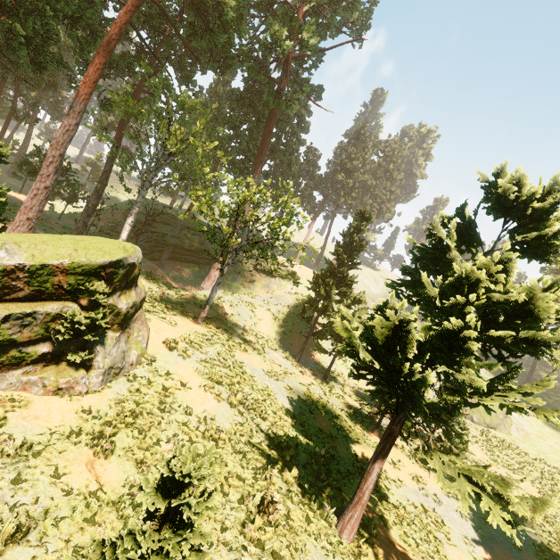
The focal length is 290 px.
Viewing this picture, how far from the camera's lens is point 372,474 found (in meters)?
9.55

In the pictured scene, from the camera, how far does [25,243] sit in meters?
8.27

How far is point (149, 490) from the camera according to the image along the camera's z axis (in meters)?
4.41

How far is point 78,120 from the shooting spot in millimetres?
20409

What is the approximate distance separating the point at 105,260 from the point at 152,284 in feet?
54.6

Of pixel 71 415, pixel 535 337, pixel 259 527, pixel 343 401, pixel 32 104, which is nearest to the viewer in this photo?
pixel 535 337

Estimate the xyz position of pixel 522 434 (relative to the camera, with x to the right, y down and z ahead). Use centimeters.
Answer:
(2598, 1654, 3027)

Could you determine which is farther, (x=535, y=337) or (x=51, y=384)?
(x=51, y=384)

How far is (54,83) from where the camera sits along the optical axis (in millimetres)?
37858

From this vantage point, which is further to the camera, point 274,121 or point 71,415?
point 274,121

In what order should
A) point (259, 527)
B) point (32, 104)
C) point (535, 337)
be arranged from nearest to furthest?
point (535, 337)
point (259, 527)
point (32, 104)

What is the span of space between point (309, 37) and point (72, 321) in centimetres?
2832

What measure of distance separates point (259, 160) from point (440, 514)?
31.3m

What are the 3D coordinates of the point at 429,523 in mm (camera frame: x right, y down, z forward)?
(7114, 11599, 13504)

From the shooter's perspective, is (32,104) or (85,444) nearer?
(85,444)

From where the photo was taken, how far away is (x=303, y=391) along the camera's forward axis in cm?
1816

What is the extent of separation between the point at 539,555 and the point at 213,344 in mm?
21345

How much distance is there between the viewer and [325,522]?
945 cm

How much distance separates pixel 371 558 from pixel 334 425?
25.2 feet

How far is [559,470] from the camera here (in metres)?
25.5

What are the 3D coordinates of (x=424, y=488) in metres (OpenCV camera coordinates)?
(8.01, 11.49, 15.67)

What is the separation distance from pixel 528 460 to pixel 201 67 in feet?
174

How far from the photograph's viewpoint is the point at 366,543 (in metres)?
9.76
